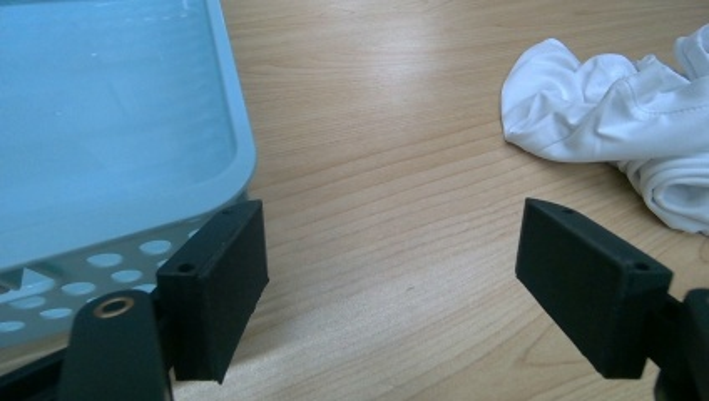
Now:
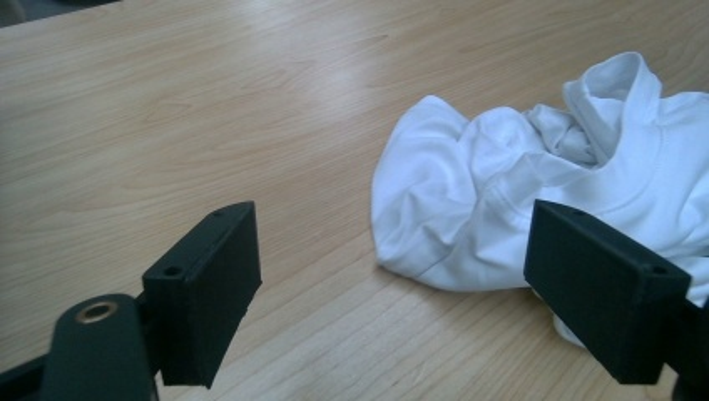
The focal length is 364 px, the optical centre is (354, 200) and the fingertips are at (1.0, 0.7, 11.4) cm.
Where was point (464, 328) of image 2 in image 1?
[568, 192]
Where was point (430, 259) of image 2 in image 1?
[553, 138]
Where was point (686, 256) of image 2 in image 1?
out of view
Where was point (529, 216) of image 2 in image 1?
[644, 110]
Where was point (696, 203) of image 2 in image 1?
out of view
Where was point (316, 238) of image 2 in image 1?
[459, 117]
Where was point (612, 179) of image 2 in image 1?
out of view
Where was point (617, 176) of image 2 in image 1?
out of view
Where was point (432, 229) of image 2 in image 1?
[561, 114]
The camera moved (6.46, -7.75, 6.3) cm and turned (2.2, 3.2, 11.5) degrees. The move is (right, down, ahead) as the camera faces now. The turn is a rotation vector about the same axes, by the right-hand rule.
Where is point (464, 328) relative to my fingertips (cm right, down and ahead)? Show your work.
Same point in image 1: (568, 192)
Lens distortion: small
With the camera's turn undone = (568, 192) rotated by (-2.2, -3.2, -11.5) degrees = (537, 167)
Parallax in y = 167 - 328 = -161 px
Pixels from centre = 167 - 200 = -33 px
Depth = (focal length × move down - pixels from centre × move ahead) / parallax = (364 × (-7.75) - (-33) × 6.3) / (-161) = (-2821 - (-207.9)) / (-161) = -2613.1 / (-161) = 16.2 cm
Right of the camera = (x - centre x) × depth / focal length = (464 - 354) × 16.2 / 364 = 4.9 cm
Down from the camera = (y - centre y) × depth / focal length = (328 - 200) × 16.2 / 364 = 5.7 cm
Offset = (right, down, depth) - fingertips = (4.9, 5.7, 16.2) - (1.0, 0.7, 11.4) = (3.9, 5.0, 4.8) cm
Between the fingers? no
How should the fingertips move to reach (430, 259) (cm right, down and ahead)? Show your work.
Same point in image 1: (553, 138)
Lens distortion: small
With the camera's turn undone = (553, 138) rotated by (-2.2, -3.2, -11.5) degrees = (512, 119)
Parallax in y = 119 - 259 = -140 px
Pixels from centre = 119 - 200 = -81 px
Depth = (focal length × move down - pixels from centre × move ahead) / parallax = (364 × (-7.75) - (-81) × 6.3) / (-140) = (-2821 - (-510.3)) / (-140) = -2310.7 / (-140) = 16.5 cm
Right of the camera = (x - centre x) × depth / focal length = (430 - 354) × 16.5 / 364 = 3.4 cm
Down from the camera = (y - centre y) × depth / focal length = (259 - 200) × 16.5 / 364 = 2.7 cm
Offset = (right, down, depth) - fingertips = (3.4, 2.7, 16.5) - (1.0, 0.7, 11.4) = (2.4, 2.0, 5.1) cm
Between the fingers? no
